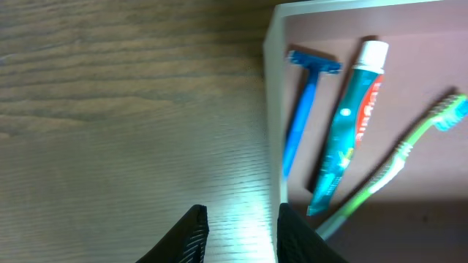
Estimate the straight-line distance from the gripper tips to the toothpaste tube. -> Close to 14.5 centimeters.
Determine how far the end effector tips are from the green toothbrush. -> Around 20.9 centimeters, I'd say.
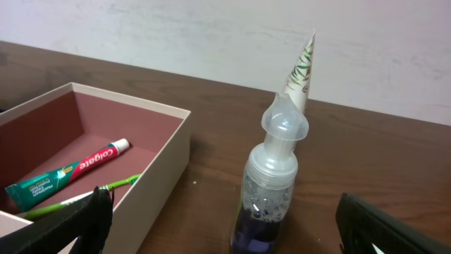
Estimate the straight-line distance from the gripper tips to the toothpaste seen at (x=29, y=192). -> Close to 28.6 centimeters.
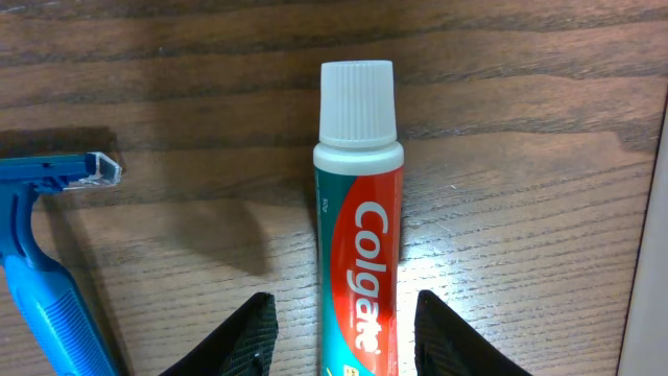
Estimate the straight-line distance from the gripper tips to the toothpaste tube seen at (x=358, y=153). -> Close to 4.7 centimeters.
